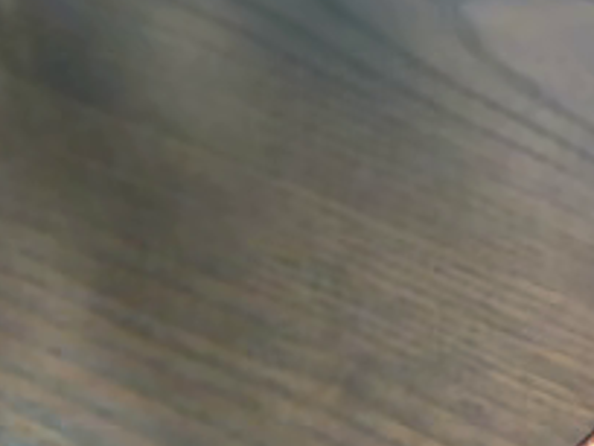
> What depth would a depth sensor at the camera report for the spot at 513,278? (in inches)
15.4 in
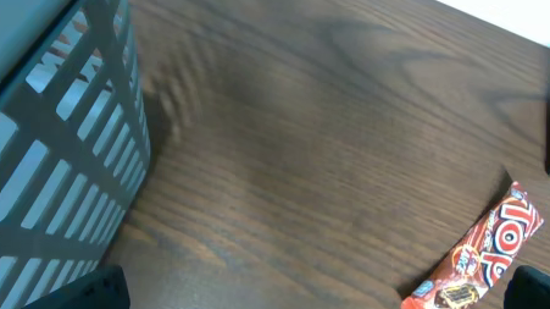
> What depth would a depth sensor at the camera report for the spot at 381,276? (in inches)
13.5 in
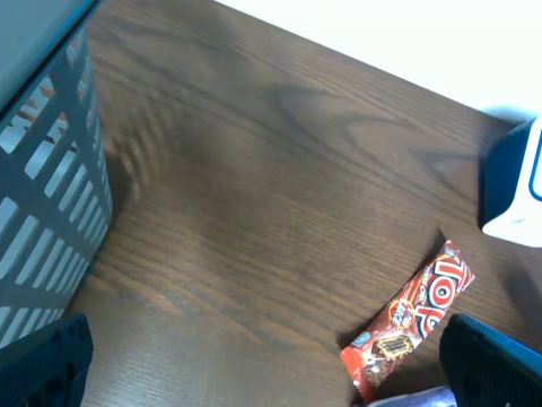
> What depth would a depth sensor at the camera report for the spot at 45,288? (in inches)
8.9 in
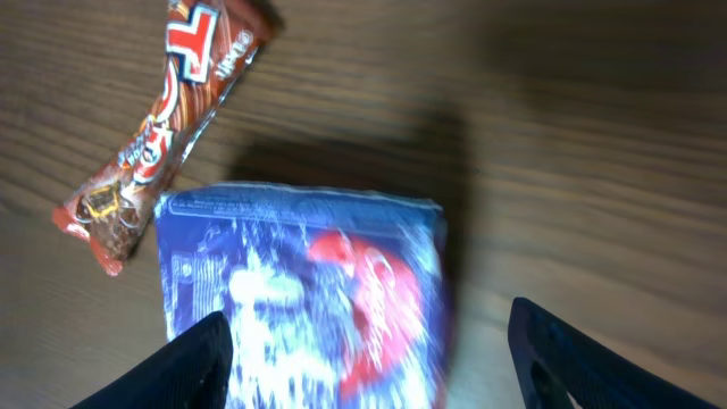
> What depth would a depth sensor at the camera report for the spot at 443,153? (in inches)
6.8 in
